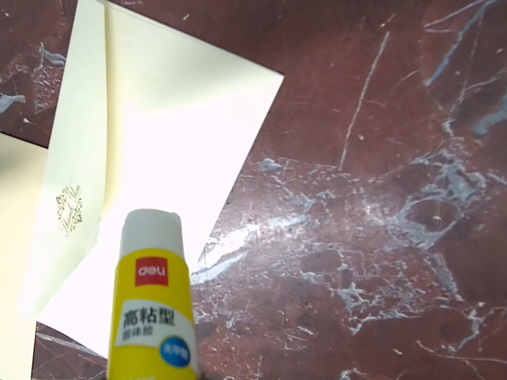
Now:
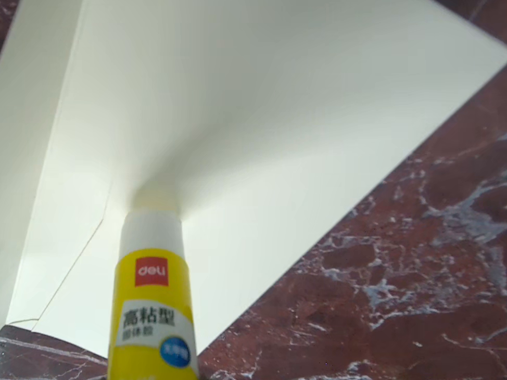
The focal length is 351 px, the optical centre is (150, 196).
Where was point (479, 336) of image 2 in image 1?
[450, 344]
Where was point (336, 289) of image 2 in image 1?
[315, 291]
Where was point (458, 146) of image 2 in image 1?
[382, 169]
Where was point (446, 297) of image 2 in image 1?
[409, 301]
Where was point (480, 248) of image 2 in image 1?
[424, 254]
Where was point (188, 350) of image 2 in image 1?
on the gripper
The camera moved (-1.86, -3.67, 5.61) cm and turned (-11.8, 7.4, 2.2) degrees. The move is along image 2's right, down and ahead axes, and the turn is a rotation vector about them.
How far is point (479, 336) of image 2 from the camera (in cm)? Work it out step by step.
Match in image 1: (450, 344)
Lens distortion: small, but non-square pixels can throw off triangulation
Estimated depth ≈ 17.4 cm
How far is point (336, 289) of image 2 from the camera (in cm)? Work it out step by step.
Match in image 1: (315, 291)
Lens distortion: small, but non-square pixels can throw off triangulation
Estimated depth ≈ 16.9 cm
